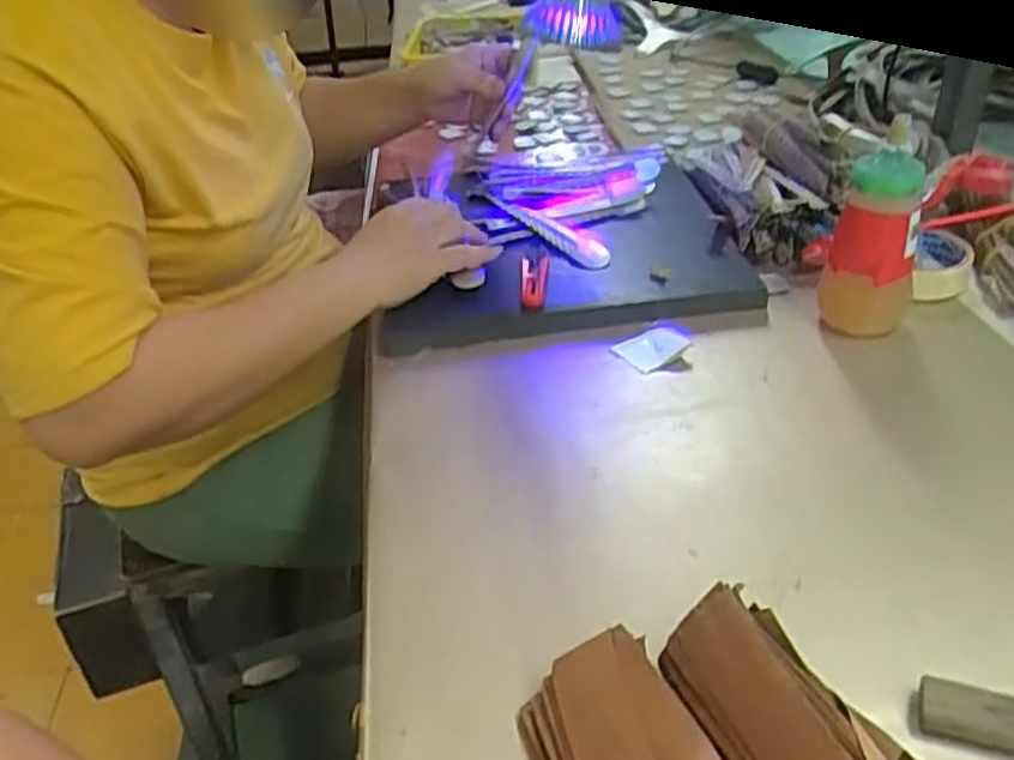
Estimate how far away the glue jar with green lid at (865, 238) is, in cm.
62.5
